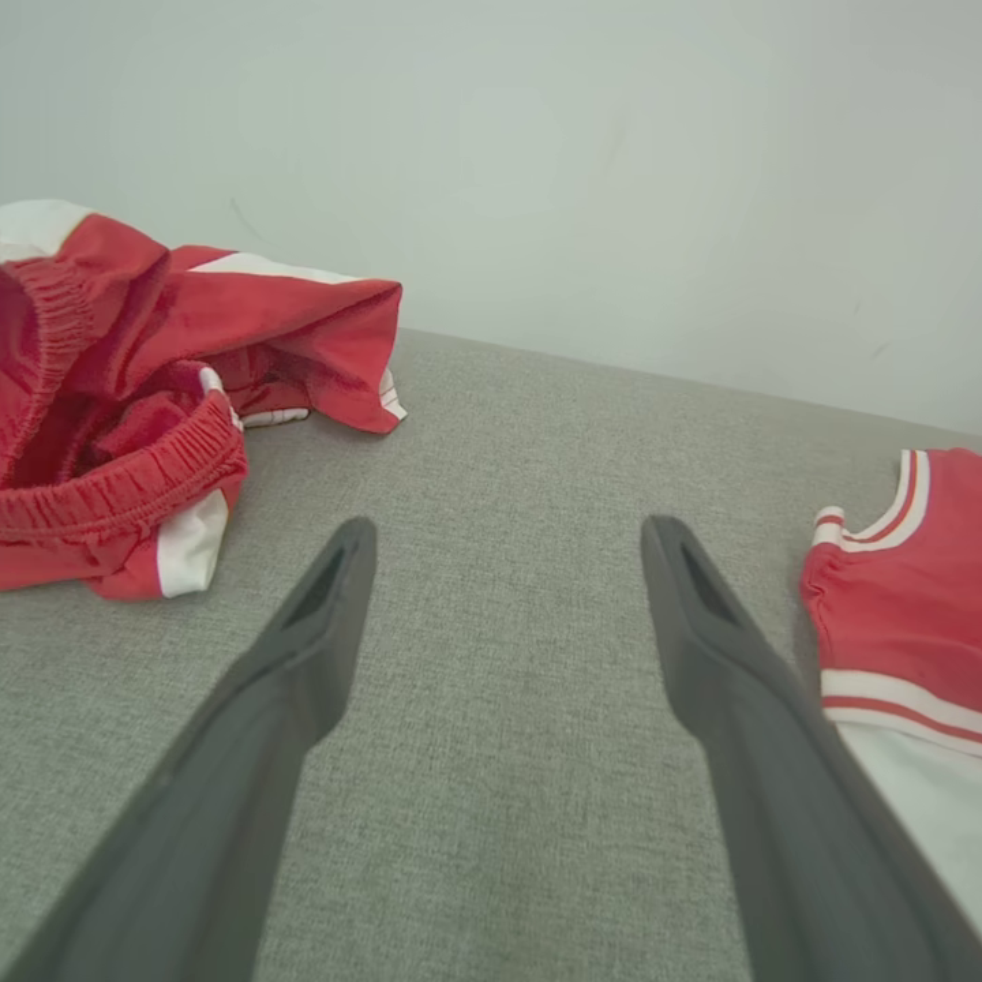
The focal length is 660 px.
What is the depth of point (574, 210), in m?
0.541
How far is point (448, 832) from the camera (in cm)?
17.1
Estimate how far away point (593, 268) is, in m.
0.563
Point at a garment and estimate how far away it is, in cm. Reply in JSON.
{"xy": [60, 366], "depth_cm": 19.6}
